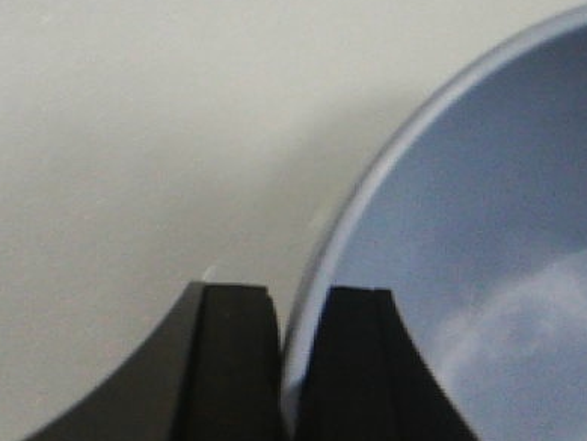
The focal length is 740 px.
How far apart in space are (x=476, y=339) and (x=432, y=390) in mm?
84

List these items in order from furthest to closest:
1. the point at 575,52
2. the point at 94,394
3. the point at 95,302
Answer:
the point at 95,302, the point at 575,52, the point at 94,394

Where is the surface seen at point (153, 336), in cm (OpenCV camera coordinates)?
(-1.9, 1.5, 10.0)

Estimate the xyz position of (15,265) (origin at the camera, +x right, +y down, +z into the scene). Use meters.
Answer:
(-0.105, 0.017, 0.281)

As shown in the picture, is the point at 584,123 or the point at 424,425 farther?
the point at 584,123

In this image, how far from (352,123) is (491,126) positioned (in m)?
0.167

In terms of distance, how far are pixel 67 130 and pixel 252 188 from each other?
0.077 metres

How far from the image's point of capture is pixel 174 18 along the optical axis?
0.997ft

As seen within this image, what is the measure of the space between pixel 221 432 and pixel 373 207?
0.072 m

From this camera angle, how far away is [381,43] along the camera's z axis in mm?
319

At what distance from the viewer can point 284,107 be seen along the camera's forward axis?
0.308m

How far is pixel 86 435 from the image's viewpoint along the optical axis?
77mm

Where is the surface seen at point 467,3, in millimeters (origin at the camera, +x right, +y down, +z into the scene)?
(78, -97, 328)

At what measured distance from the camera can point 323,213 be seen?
1.001ft

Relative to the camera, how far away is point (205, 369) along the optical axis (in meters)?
0.096

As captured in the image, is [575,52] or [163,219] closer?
[575,52]

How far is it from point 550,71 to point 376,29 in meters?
0.186

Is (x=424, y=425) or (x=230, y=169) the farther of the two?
(x=230, y=169)

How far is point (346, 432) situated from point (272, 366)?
1.9cm

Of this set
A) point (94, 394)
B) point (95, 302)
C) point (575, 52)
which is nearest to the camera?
point (94, 394)

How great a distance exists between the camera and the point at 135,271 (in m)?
0.289

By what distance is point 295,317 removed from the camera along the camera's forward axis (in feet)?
0.364

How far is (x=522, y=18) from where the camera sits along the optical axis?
33.3 cm
